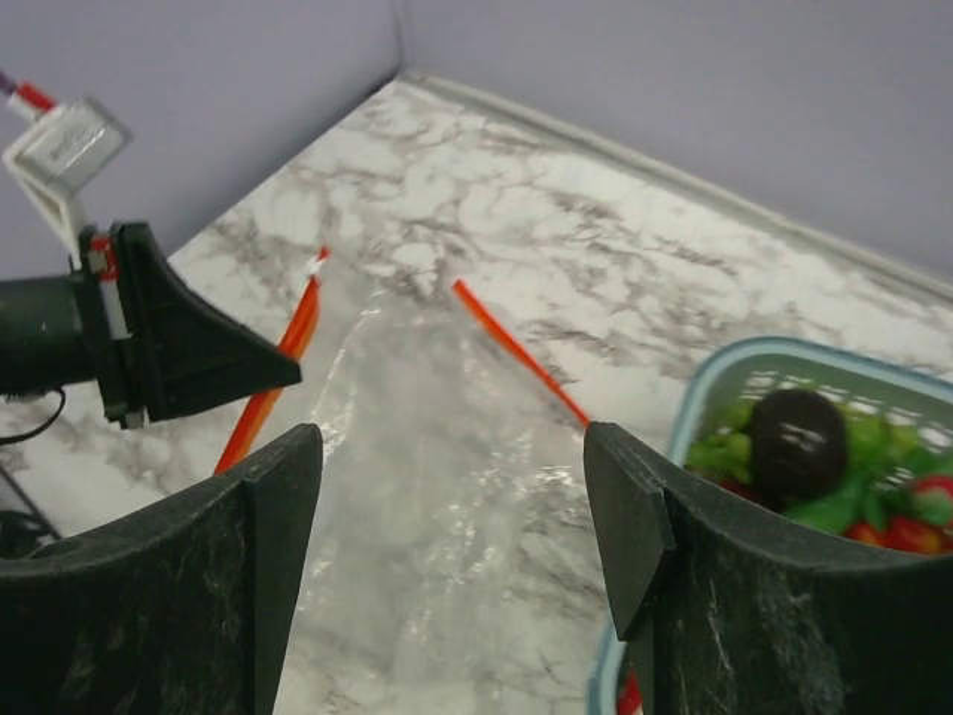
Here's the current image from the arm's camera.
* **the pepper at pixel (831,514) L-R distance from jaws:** Right: 8.2 inches.
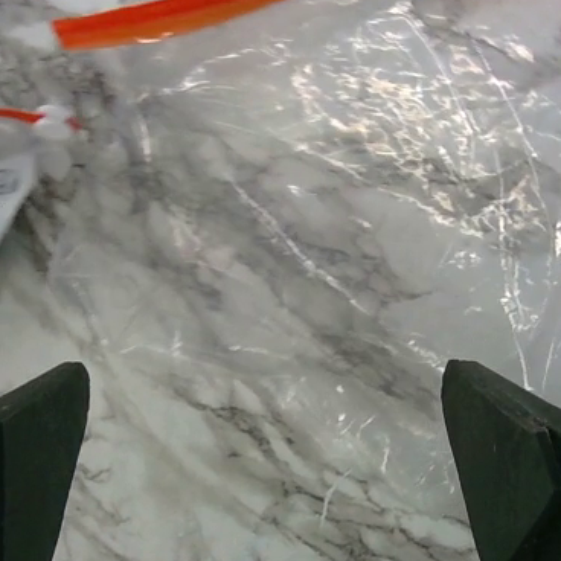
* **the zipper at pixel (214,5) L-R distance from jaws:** Left: 1.1 inches.
